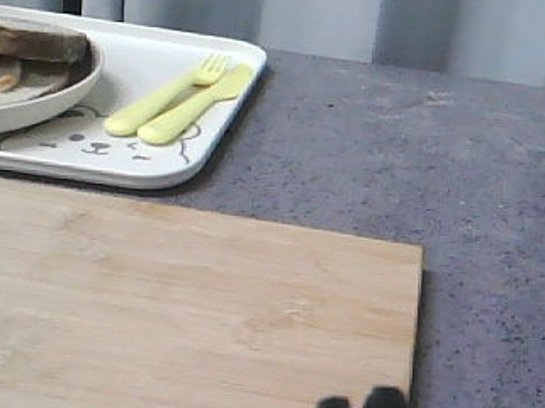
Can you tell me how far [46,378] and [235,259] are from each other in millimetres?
111

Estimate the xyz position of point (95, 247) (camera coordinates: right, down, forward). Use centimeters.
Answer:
(-8.3, 2.1, 40.6)

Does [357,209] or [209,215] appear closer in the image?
[209,215]

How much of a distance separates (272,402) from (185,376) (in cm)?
3.6

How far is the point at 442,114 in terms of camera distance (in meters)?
0.64

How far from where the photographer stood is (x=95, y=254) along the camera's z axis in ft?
1.32

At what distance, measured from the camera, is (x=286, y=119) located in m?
0.61

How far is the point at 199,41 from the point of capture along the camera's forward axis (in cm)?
70.7

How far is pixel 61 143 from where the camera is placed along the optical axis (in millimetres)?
534

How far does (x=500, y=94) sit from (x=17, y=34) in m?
0.38

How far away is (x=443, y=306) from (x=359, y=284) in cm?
4.8

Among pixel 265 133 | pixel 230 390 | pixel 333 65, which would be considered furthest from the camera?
pixel 333 65

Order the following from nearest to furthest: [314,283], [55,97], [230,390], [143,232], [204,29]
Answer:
[230,390] → [314,283] → [143,232] → [55,97] → [204,29]

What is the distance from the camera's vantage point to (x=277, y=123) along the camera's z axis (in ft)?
1.96

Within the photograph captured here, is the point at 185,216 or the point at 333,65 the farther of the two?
the point at 333,65

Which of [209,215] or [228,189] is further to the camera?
[228,189]

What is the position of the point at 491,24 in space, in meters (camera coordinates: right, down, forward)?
(0.192, -0.157, 0.726)

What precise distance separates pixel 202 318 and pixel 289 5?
0.48 meters

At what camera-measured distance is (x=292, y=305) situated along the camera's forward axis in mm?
373

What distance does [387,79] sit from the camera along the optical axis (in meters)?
0.70

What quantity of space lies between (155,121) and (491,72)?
1.101 feet

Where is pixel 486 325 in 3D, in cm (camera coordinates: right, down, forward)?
(10.3, 5.9, 39.5)

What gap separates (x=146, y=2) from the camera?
76.3 centimetres
